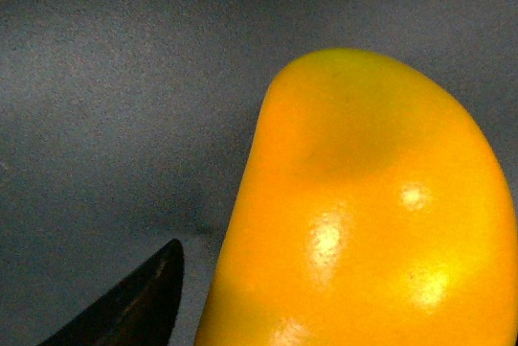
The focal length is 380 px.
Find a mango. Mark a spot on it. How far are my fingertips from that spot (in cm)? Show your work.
Where the fingertips would meet: pixel (323, 256), depth ≈ 10.0 cm
Mango: pixel (371, 242), depth ≈ 6.3 cm
Forward = object depth − fingertip depth = 6.3 − 10.0 = -3.7 cm
Right of the fingertips ≈ 0.5 cm
Down from the fingertips ≈ -1.1 cm
Distance = √(forward² + right² + down²) = √((-3.7)² + 0.5² + (-1.1)²) = 3.9 cm
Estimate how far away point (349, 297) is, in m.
0.062
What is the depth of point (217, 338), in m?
0.070
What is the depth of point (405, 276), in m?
0.061
